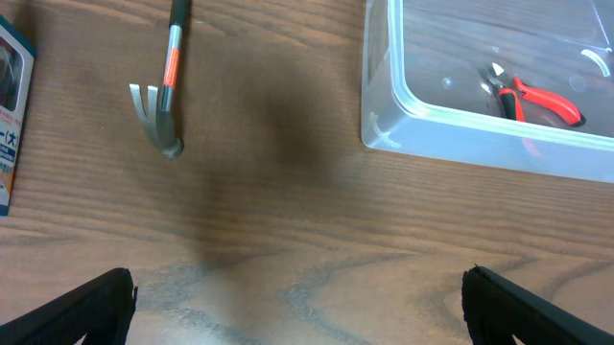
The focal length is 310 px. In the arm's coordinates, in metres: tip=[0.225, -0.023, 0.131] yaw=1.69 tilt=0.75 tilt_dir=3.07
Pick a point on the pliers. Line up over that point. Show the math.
Pliers: at (504, 84)
Going straight down, the gripper lands at: (272, 270)
Error right in the picture: about 0.226 m
Error up in the picture: about 0.182 m
Picture right, in the arm's axes = (cos(yaw), sin(yaw)) = (cos(1.69), sin(1.69)) = (-0.119, 0.993)
Picture up, in the arm's axes = (-sin(yaw), cos(yaw)) = (-0.993, -0.119)
Move = error right * picture right + error up * picture up = 0.226 * (-0.119, 0.993) + 0.182 * (-0.993, -0.119) = (-0.208, 0.203) m
Goal = tip + move = (0.225, -0.023) + (-0.208, 0.203) = (0.017, 0.180) m
Distance to move = sqrt((-0.208)^2 + 0.203^2) = 0.291 m
Lined up already (within 0.02 m)? 0.291 >= 0.02, so no
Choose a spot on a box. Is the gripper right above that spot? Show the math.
Box: at (17, 53)
Going straight down, the gripper lands at: (272, 270)
Error right in the picture: about -0.193 m
Error up in the picture: about 0.150 m
Picture right, in the arm's axes = (cos(yaw), sin(yaw)) = (cos(1.69), sin(1.69)) = (-0.119, 0.993)
Picture up, in the arm's axes = (-sin(yaw), cos(yaw)) = (-0.993, -0.119)
Move = error right * picture right + error up * picture up = -0.193 * (-0.119, 0.993) + 0.150 * (-0.993, -0.119) = (-0.126, -0.209) m
Goal = tip + move = (0.225, -0.023) + (-0.126, -0.209) = (0.099, -0.232) m
Distance to move = sqrt((-0.126)^2 + (-0.209)^2) = 0.244 m
Lined up (within 0.02 m)? 0.244 >= 0.02, so no
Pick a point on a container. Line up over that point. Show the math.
Container: at (434, 116)
Going straight down, the gripper lands at: (272, 270)
Error right in the picture: about 0.081 m
Error up in the picture: about 0.087 m
Picture right, in the arm's axes = (cos(yaw), sin(yaw)) = (cos(1.69), sin(1.69)) = (-0.119, 0.993)
Picture up, in the arm's axes = (-sin(yaw), cos(yaw)) = (-0.993, -0.119)
Move = error right * picture right + error up * picture up = 0.081 * (-0.119, 0.993) + 0.087 * (-0.993, -0.119) = (-0.096, 0.070) m
Goal = tip + move = (0.225, -0.023) + (-0.096, 0.070) = (0.129, 0.047) m
Distance to move = sqrt((-0.096)^2 + 0.070^2) = 0.119 m
Lined up already (within 0.02 m)? 0.119 >= 0.02, so no
